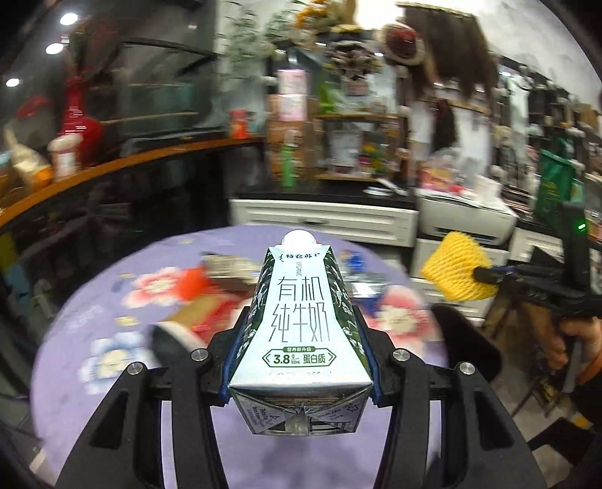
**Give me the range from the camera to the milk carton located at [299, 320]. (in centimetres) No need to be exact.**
Roughly 9cm from the viewpoint.

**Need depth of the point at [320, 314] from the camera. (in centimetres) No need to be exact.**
Approximately 9cm.

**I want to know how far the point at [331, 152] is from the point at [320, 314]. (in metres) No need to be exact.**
It comes to 1.05m.

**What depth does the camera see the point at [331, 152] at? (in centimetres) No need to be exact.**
I'd estimate 101cm.

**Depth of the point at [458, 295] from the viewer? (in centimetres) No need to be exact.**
Around 21cm.

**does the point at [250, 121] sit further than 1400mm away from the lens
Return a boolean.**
False

